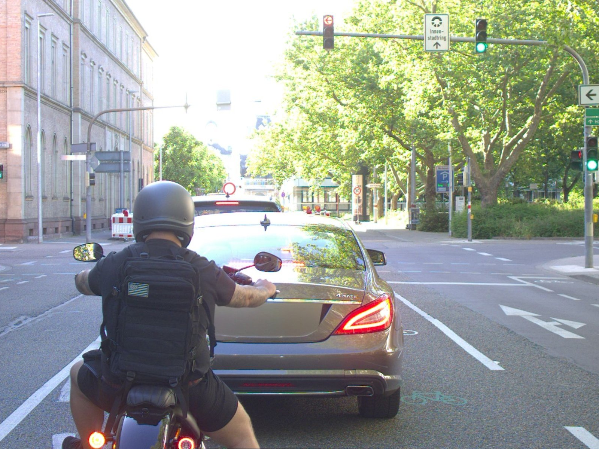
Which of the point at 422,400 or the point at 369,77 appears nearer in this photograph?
the point at 422,400

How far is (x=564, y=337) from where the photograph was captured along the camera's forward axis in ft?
49.1

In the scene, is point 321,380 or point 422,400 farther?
point 422,400

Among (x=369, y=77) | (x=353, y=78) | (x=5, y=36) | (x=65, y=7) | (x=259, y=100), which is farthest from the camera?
(x=353, y=78)

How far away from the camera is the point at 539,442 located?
8321 mm

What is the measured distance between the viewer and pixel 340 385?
795 cm

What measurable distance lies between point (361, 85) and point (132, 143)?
15373mm

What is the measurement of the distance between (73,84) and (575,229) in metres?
23.0

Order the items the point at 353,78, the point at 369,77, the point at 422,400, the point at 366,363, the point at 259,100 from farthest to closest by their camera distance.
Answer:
the point at 353,78, the point at 369,77, the point at 259,100, the point at 422,400, the point at 366,363

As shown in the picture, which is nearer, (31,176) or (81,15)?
(31,176)

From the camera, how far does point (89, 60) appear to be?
199 feet

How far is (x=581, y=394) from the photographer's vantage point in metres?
10.6

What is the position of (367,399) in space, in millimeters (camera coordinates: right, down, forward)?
(425, 1088, 8034)

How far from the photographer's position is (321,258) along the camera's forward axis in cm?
891

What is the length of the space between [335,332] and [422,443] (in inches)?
37.3

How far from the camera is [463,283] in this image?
24.9 m

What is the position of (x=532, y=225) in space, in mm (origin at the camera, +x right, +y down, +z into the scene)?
(9749, 36, 53823)

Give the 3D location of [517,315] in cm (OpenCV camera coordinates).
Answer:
(303, 126, 1787)

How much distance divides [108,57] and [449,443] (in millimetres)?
61133

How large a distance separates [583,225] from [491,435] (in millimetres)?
45046

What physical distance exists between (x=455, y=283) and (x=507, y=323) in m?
8.21

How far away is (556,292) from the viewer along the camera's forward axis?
75.9 feet

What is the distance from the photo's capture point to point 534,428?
8829mm
